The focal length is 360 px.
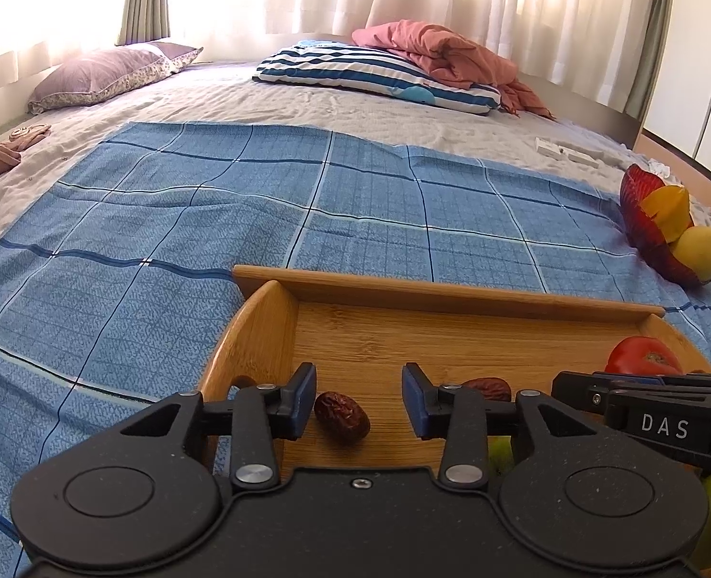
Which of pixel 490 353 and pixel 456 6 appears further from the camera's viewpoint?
pixel 456 6

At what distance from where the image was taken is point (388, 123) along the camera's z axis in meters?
0.63

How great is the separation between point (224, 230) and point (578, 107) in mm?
1729

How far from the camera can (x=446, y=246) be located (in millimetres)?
305

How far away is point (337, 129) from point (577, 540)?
0.60 metres

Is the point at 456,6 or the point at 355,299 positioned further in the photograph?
the point at 456,6

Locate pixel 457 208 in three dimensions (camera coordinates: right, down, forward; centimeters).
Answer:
(10.6, -8.5, 35.7)

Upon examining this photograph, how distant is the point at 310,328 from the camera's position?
0.677 feet

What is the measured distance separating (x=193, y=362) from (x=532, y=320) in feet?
0.74

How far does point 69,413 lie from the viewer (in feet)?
0.45

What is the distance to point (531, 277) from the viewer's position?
29.2cm

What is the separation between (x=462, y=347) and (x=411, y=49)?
0.95 metres

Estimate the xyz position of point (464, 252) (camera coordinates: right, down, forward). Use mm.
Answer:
(95, -32, 303)

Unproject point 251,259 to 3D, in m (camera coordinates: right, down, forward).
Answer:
(-0.074, -0.021, 0.246)

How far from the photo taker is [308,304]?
0.22m

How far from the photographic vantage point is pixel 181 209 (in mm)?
281

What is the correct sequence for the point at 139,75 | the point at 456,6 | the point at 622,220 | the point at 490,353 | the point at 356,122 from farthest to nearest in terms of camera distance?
the point at 456,6 → the point at 139,75 → the point at 356,122 → the point at 622,220 → the point at 490,353

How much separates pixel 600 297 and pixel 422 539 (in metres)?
0.33

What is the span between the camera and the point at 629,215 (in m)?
0.38

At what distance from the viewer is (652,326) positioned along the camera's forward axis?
9.35 inches

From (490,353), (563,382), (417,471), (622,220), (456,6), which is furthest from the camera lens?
(456,6)

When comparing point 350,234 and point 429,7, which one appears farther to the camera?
point 429,7

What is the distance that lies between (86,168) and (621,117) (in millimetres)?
2027
